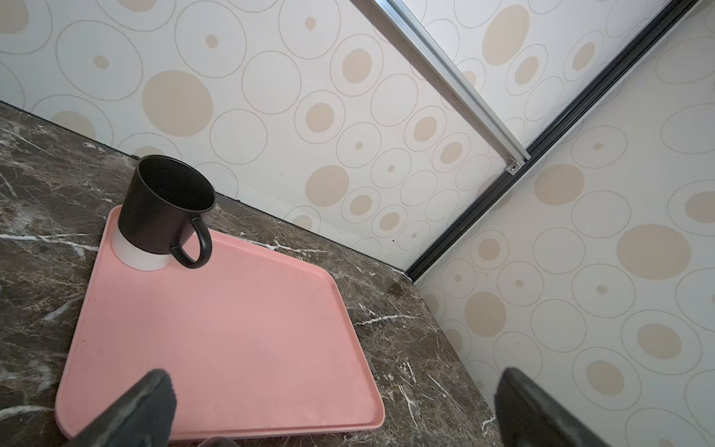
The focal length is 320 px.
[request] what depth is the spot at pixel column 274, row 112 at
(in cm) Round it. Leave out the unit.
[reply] 58
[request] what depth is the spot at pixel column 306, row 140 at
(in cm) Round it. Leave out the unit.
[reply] 64
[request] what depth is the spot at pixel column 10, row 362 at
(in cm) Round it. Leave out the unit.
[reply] 23
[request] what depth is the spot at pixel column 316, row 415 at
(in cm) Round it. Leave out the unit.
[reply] 40
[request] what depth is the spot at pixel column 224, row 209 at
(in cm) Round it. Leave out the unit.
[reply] 56
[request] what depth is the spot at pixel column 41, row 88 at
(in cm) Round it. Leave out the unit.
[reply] 41
